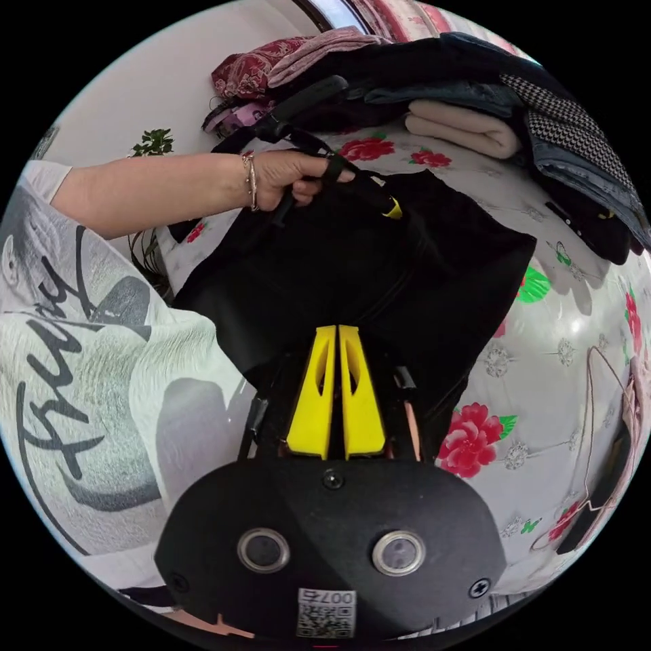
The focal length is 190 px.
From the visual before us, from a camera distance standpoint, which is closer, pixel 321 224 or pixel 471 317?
pixel 471 317

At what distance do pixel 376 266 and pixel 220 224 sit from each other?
0.474 meters

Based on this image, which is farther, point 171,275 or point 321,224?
point 171,275

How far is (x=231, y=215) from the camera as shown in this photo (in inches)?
17.07

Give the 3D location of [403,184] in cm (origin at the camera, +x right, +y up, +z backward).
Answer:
(13.4, 26.0, -25.9)

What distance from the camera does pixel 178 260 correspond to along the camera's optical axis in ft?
1.594

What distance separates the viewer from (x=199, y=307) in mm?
338

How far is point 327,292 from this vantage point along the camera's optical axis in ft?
0.845

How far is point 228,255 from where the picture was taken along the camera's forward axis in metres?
0.346

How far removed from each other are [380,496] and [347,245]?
11.34 inches

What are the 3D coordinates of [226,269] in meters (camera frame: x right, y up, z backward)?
(-0.199, 0.126, -0.337)

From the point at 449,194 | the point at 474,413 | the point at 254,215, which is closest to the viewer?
the point at 474,413

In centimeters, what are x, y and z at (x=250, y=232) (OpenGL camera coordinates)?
(-15.6, 20.4, -34.1)

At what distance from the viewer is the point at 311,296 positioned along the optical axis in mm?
265

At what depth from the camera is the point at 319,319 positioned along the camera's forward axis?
25.1 cm

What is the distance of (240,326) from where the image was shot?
292mm

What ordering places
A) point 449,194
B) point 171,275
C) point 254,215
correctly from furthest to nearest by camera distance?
point 171,275
point 254,215
point 449,194

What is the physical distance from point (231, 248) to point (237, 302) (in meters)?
0.136

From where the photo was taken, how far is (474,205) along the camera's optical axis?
196 mm

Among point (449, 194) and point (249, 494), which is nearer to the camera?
point (249, 494)

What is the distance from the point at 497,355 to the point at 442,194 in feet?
0.822

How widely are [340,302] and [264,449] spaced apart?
21.0 centimetres

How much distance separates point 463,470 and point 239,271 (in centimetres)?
45.2
